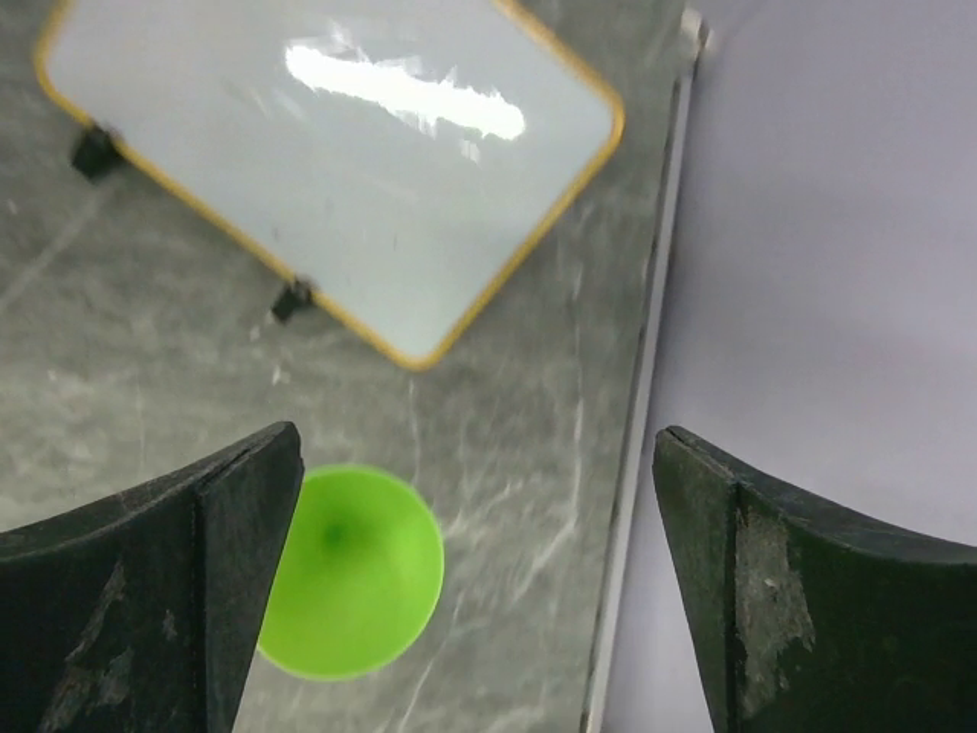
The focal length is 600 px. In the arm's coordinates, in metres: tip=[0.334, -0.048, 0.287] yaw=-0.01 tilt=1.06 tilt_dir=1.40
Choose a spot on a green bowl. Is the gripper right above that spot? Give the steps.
Green bowl: pixel (361, 568)
Going straight down, the gripper lands at: (379, 444)
Error right in the image ~ -0.016 m
Error up in the image ~ -0.065 m
Image right, in the arm's axes = (cos(yaw), sin(yaw)) = (cos(-0.01), sin(-0.01)) = (1.000, -0.010)
Image up, in the arm's axes = (-sin(yaw), cos(yaw)) = (0.010, 1.000)
Move = error right * image right + error up * image up = -0.016 * (1.000, -0.010) + (-0.065) * (0.010, 1.000) = (-0.017, -0.065) m
Goal = tip + move = (0.334, -0.048) + (-0.017, -0.065) = (0.317, -0.113) m
Length of the move = sqrt((-0.017)**2 + (-0.065)**2) = 0.067 m
Lined up (within 0.02 m)? 0.067 >= 0.02, so no
